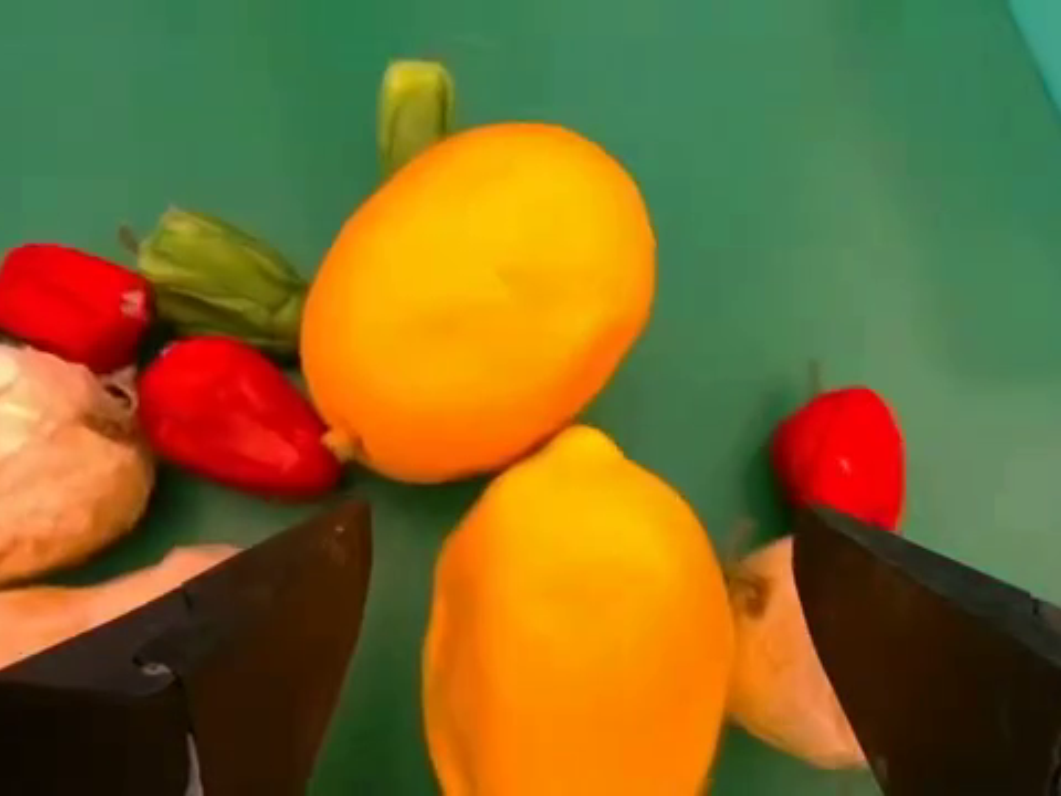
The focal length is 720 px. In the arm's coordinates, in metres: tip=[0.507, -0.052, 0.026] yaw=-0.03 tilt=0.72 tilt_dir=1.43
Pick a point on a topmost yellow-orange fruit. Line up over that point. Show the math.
Topmost yellow-orange fruit: pixel (480, 299)
Where the gripper would land: (589, 529)
Offset right in the picture ≈ -0.017 m
Offset up in the picture ≈ 0.035 m
Picture right, in the arm's axes = (cos(yaw), sin(yaw)) = (cos(-0.03), sin(-0.03)) = (1.000, -0.030)
Picture up, in the arm's axes = (-sin(yaw), cos(yaw)) = (0.030, 1.000)
Move = offset right × picture right + offset up × picture up = -0.017 × (1.000, -0.030) + 0.035 × (0.030, 1.000) = (-0.016, 0.036) m
Target = tip + move = (0.507, -0.052) + (-0.016, 0.036) = (0.491, -0.016) m
Distance to move = √((-0.016)² + 0.036²) = 0.039 m
Lined up to begin with (within 0.02 m)? 0.039 ≥ 0.02, so no
